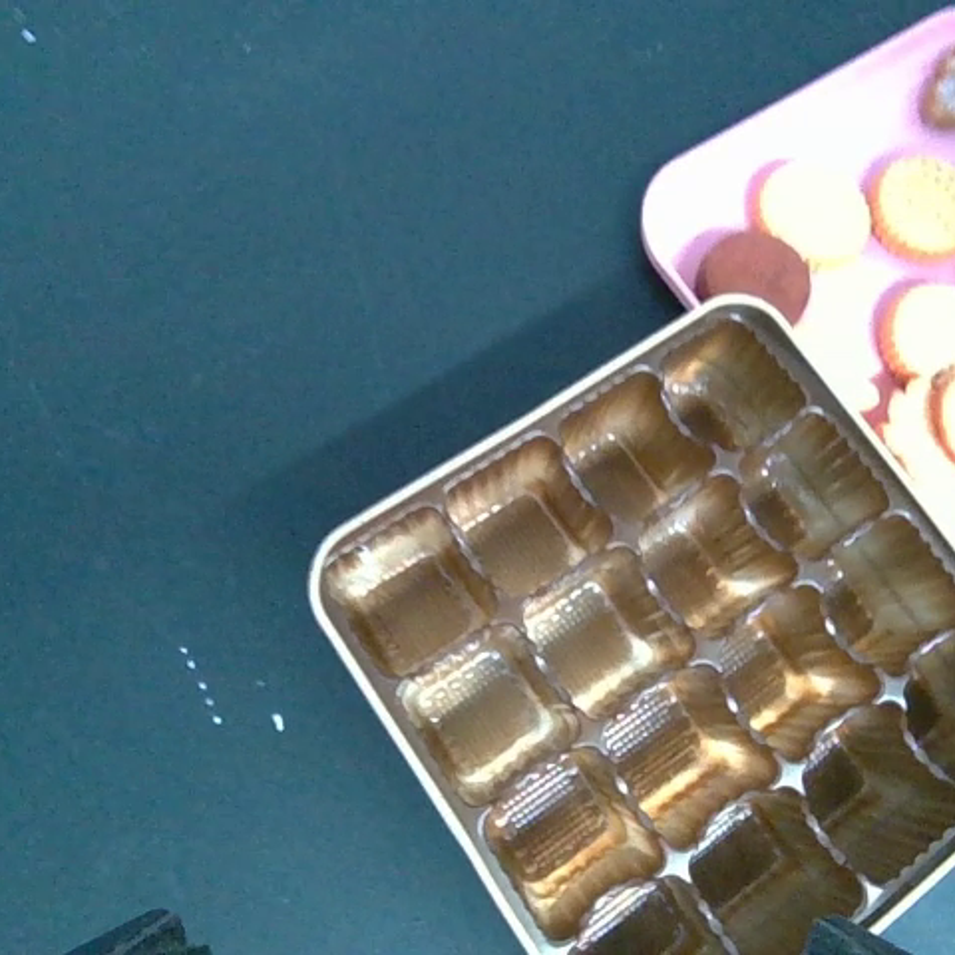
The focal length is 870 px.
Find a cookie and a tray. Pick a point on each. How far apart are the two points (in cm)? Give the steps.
Cookie: pixel (926, 203), depth ≈ 35.9 cm
Tray: pixel (715, 697), depth ≈ 27.7 cm
Offset in the image plane ≈ 21.5 cm
Depth offset = 35.9 − 27.7 = 8.2 cm
Total distance = √(offset in the image plane² + depth offset²) = √(21.5² + 8.2²) = 23.0 cm
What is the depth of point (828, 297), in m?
0.35
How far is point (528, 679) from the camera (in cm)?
29.2
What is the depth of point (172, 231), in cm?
33.7
